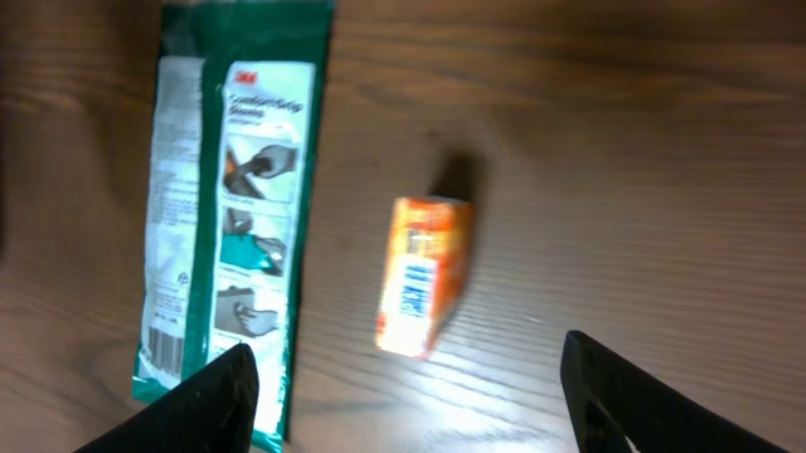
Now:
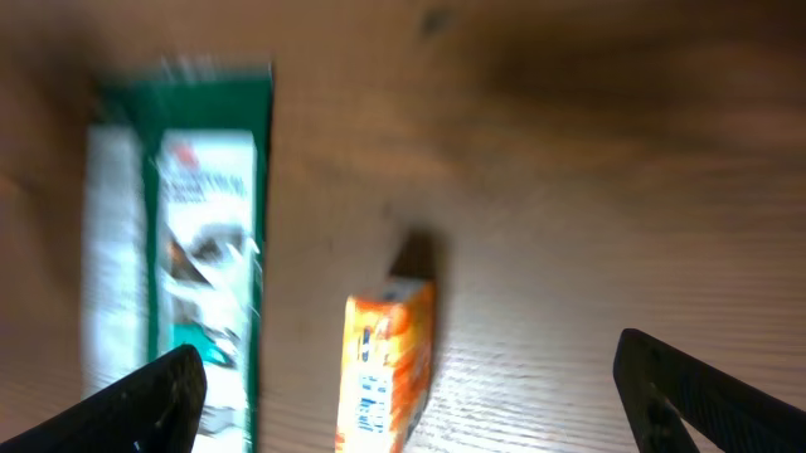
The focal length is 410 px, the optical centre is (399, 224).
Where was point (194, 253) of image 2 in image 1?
[251, 170]
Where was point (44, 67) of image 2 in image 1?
[122, 2]
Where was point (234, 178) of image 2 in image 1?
[292, 104]
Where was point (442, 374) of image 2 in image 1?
[472, 287]
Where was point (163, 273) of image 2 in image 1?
[222, 190]
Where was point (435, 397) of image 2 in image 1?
[463, 308]
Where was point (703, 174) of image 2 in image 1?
[729, 105]
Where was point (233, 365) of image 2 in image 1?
[278, 273]
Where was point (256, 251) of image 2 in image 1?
[306, 168]
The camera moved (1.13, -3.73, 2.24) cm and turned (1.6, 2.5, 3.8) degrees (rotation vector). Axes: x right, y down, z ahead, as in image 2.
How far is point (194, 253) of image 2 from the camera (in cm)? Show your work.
In image 1: (251, 170)
Lens distortion: small
Without the rotation = (251, 170) rotated by (-1.6, -2.5, -3.8) degrees = (228, 191)
Parallax in y = 191 - 253 = -62 px
Pixels from centre = 191 - 224 = -33 px
Depth = (focal length × move down - pixels from centre × move ahead) / parallax = (410 × (-3.73) - (-33) × 2.24) / (-62) = (-1529.3 - (-73.92)) / (-62) = -1455.38 / (-62) = 23.5 cm
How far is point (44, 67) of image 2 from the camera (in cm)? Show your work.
In image 1: (122, 2)
Lens distortion: small
Without the rotation = (122, 2) rotated by (-1.6, -2.5, -3.8) degrees = (85, 29)
Parallax in x = 85 - 44 = 41 px
Pixels from centre = 85 - 399 = -314 px
Depth = (focal length × move right - pixels from centre × move ahead) / parallax = (410 × 1.13 - (-314) × 2.24) / 41 = (463.3 - (-703.36)) / 41 = 1166.66 / 41 = 28.5 cm
